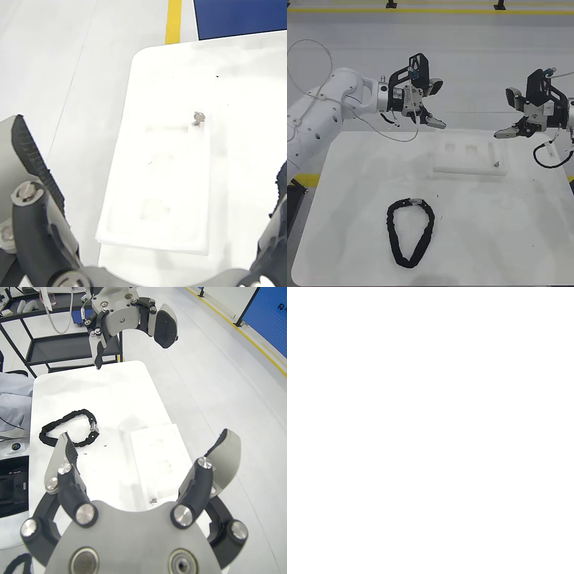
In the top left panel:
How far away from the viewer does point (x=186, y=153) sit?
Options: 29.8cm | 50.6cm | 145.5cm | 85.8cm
50.6cm
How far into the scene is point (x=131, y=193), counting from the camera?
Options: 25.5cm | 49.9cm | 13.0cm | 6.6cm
49.9cm
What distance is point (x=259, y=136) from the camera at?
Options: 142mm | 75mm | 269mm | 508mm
508mm
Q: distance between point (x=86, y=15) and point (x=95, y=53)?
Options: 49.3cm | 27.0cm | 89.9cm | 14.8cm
49.3cm
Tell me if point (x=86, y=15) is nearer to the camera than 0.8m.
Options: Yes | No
No
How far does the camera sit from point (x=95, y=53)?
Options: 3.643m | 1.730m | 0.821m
1.730m
